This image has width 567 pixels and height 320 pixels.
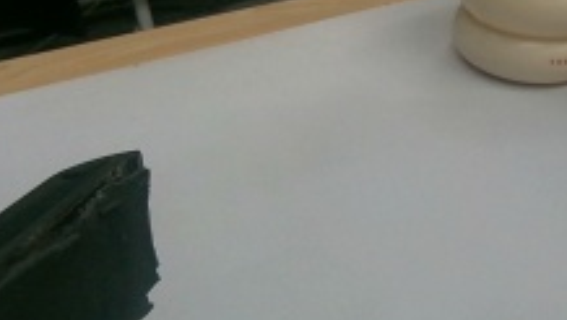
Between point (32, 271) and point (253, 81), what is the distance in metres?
0.311

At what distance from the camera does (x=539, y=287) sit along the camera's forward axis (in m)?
0.220

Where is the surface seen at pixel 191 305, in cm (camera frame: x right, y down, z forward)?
(-3.6, 5.8, 23.4)

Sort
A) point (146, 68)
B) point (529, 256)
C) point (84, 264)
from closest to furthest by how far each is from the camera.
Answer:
point (84, 264), point (529, 256), point (146, 68)

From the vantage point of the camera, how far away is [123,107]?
0.358 metres

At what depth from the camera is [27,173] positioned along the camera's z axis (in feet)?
1.031

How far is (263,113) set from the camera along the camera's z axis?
1.123 ft

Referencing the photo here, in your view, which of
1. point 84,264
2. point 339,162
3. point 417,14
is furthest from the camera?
point 417,14

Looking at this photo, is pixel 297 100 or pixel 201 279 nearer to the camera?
pixel 201 279

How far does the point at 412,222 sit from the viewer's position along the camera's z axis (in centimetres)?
25.8

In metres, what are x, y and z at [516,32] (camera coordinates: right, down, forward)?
(0.139, -0.077, 0.322)

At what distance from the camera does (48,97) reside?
0.377m

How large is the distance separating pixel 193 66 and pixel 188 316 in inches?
8.16

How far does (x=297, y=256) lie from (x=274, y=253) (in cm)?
1.0

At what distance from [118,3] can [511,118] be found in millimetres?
1870

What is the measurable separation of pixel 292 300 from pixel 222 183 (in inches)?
3.32

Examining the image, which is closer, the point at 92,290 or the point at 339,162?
the point at 92,290

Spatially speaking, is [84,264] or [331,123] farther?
[331,123]

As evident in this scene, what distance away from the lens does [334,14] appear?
0.483 meters

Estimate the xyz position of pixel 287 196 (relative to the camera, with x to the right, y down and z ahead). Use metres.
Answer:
(0.003, 0.018, 0.281)

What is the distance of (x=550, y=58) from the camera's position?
0.321 metres

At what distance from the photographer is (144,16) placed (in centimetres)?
172.5

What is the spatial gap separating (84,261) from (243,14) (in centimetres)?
45.1
